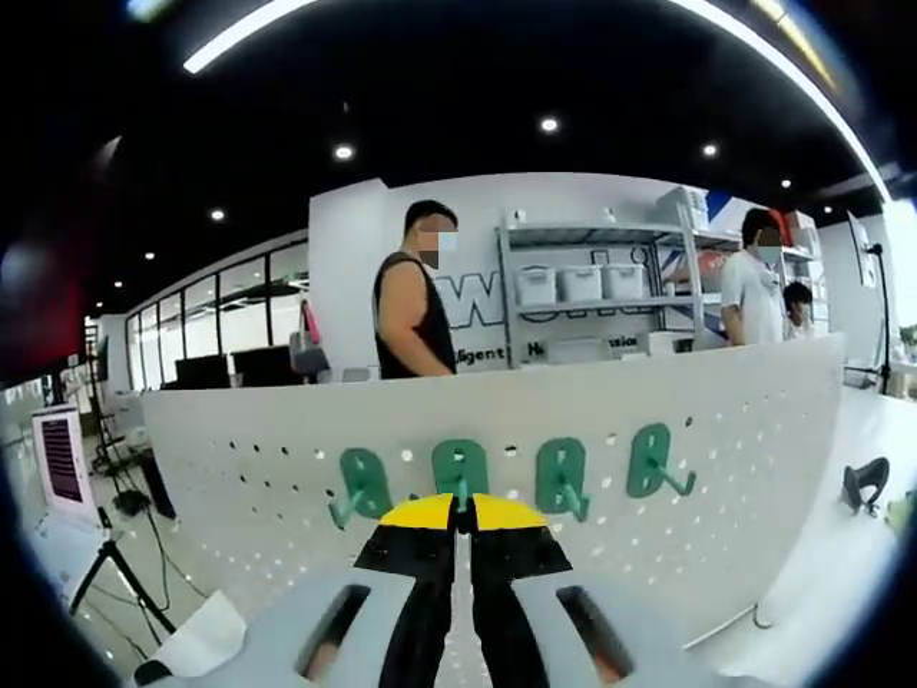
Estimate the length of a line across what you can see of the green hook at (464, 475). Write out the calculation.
Physical size ≈ 2.5 cm
Edge pixels: (434, 478), (486, 474)
Size in the image = √((486 − 434)² + (478 − 474)²) = 52 px
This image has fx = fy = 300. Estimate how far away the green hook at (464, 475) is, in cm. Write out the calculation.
Depth = focal length × physical size ÷ size in the image = 300 × 2.5 ÷ 52 = 14.4 cm
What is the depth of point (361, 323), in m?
2.430
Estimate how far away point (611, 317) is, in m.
2.440
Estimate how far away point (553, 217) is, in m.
2.437
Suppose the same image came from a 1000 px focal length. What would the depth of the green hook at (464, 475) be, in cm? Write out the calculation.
Depth = focal length × physical size ÷ size in the image = 1000 × 2.5 ÷ 52 = 48.1 cm
